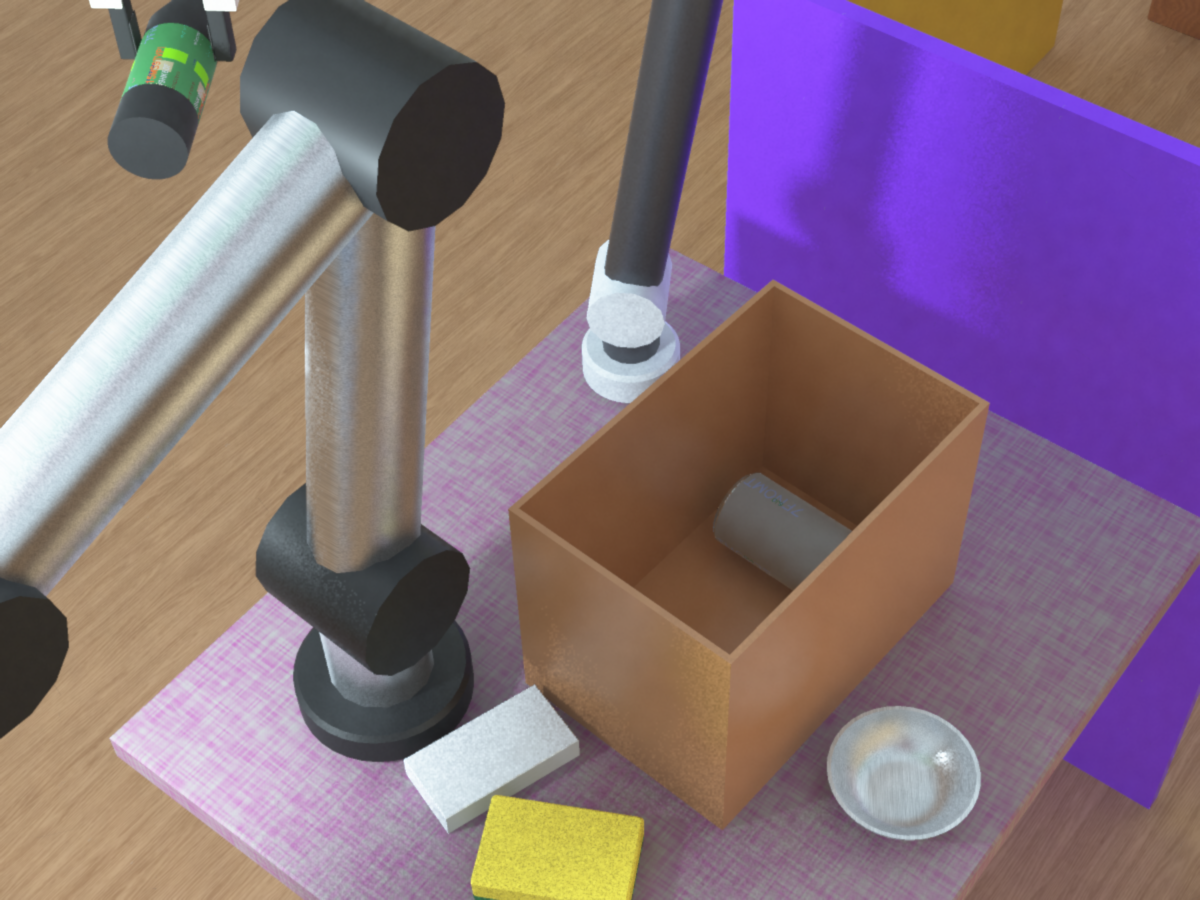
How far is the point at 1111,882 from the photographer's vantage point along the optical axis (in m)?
2.048

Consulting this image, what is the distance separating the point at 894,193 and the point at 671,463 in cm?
45.0

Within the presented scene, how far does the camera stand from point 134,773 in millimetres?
2170

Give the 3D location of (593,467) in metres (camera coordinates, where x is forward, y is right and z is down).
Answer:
(1.340, -0.005, 0.013)

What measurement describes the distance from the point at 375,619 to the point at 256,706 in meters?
0.228

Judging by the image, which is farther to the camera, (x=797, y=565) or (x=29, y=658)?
(x=797, y=565)

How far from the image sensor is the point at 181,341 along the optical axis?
102.5 cm

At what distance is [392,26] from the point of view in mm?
1052

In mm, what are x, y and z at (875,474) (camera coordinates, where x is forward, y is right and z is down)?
(1478, 222, 20)

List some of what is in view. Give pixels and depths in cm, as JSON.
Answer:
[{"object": "can", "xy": [776, 529], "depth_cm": 146.3}, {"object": "box", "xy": [491, 757], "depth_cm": 138.1}]

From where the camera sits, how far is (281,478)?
2.461 meters

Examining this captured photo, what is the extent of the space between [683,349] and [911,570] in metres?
0.376

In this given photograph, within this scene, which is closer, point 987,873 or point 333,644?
point 333,644

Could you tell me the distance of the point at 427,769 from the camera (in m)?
1.375

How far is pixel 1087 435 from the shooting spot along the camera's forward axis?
177.9cm

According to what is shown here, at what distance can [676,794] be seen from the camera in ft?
4.526

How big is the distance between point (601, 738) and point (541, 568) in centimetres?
18.1
